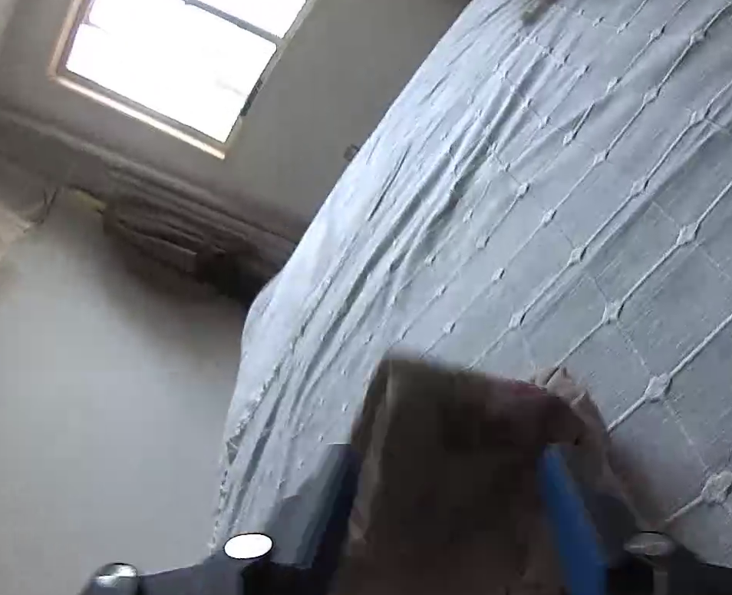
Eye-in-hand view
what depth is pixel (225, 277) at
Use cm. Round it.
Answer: About 260cm
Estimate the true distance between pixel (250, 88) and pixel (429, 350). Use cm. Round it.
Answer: About 245cm
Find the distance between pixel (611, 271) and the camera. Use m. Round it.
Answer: About 0.29m
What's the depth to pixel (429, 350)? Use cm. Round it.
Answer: About 47cm
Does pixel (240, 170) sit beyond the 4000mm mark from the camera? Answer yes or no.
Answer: No
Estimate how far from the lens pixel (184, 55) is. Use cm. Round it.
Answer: About 232cm
